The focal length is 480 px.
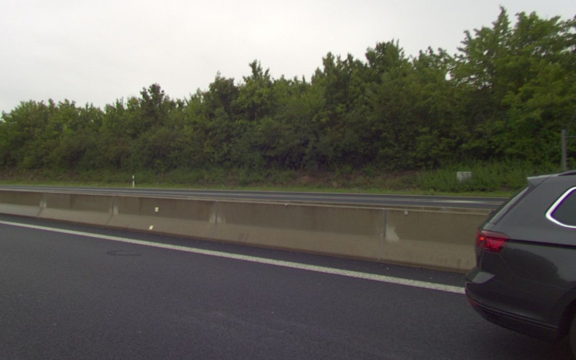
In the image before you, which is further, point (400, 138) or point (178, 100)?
point (178, 100)

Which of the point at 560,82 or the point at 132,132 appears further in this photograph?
the point at 132,132

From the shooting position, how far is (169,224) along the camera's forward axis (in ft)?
33.8

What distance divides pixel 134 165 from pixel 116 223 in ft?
124

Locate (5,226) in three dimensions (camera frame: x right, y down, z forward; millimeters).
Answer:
(-7728, 1254, 12171)

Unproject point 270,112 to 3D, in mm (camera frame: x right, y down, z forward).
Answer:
(-1799, -6250, 45708)

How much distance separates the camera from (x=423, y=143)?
33064mm

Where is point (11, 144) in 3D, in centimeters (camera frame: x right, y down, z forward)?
(-3853, -475, 6181)

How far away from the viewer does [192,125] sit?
47.4 m

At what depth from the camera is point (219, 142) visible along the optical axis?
1674 inches

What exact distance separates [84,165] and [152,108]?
1021 centimetres

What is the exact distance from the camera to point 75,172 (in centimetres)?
5264

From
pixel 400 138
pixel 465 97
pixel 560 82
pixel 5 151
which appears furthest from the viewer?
pixel 5 151

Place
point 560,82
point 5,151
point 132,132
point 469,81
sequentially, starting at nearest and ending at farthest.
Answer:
point 560,82 → point 469,81 → point 132,132 → point 5,151

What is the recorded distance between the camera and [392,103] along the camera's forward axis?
34240 millimetres

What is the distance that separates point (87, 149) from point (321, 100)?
2940 centimetres

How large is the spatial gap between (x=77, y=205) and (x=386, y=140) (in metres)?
27.1

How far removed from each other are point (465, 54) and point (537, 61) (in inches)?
285

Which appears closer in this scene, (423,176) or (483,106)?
(423,176)

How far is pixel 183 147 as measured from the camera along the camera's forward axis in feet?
145

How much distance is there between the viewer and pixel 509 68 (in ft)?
106

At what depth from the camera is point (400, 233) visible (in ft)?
24.8

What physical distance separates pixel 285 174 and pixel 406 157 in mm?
9188
